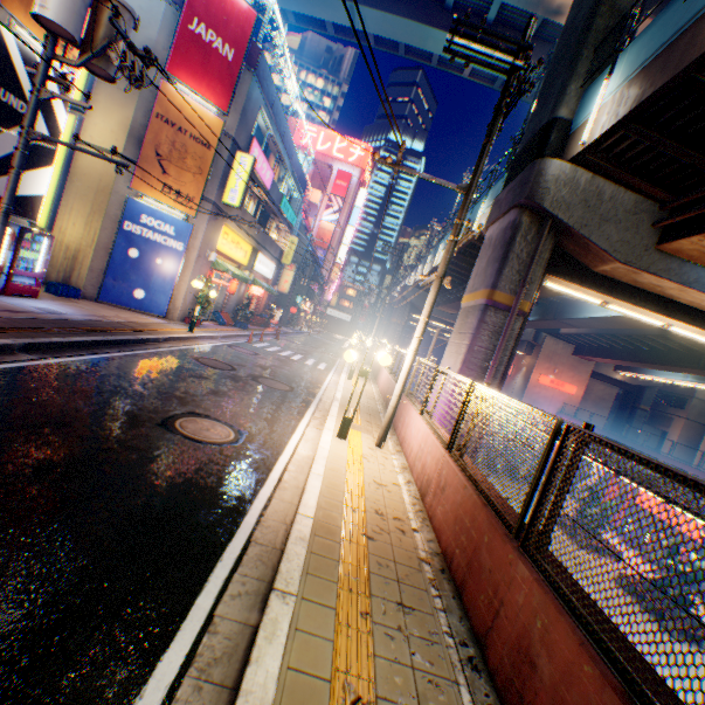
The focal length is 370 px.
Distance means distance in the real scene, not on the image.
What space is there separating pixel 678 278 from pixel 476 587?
12617mm

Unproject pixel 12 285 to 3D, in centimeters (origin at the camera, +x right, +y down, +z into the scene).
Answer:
(-988, -193, 1093)

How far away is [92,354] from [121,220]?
854 cm

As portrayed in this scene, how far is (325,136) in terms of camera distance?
211 ft

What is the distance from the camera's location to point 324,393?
13918mm

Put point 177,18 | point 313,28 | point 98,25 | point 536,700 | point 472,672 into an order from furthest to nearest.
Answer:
point 313,28 > point 177,18 > point 98,25 > point 472,672 > point 536,700

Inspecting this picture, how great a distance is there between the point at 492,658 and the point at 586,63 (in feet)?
52.0

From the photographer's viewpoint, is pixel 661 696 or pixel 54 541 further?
pixel 54 541

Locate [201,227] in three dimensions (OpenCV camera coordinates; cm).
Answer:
(-690, -571, 1721)

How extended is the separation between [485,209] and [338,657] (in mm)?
20674

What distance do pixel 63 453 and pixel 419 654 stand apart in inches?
181

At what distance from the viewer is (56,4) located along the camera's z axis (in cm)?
734

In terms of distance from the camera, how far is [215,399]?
28.9 ft

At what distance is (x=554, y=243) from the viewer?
12.8 m

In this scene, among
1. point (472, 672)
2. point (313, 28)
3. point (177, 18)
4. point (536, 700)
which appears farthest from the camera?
point (313, 28)

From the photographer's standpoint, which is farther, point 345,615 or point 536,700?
point 345,615

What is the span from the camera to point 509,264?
1206cm

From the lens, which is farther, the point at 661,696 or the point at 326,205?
the point at 326,205

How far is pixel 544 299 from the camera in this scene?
2857 centimetres

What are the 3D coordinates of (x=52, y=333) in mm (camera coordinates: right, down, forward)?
(-7002, -430, 8757)

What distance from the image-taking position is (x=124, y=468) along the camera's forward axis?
15.6 ft

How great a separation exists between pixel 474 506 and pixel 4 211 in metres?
11.2

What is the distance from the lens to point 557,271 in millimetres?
12945
